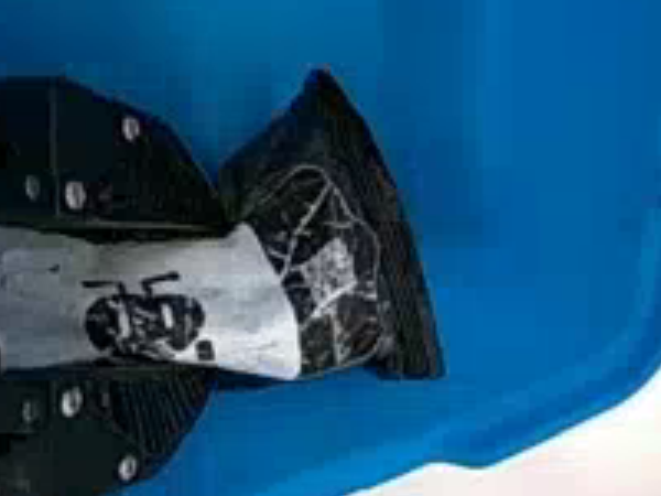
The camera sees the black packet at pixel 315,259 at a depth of 18.6 centimetres.
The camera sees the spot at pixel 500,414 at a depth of 20.2 centimetres.
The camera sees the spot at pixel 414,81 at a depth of 22.8 centimetres.
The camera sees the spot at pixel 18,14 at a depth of 18.4 centimetres.
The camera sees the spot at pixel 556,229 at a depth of 22.5 centimetres.
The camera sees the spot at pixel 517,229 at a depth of 23.8 centimetres.
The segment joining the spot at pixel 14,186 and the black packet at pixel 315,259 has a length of 7.6 centimetres.
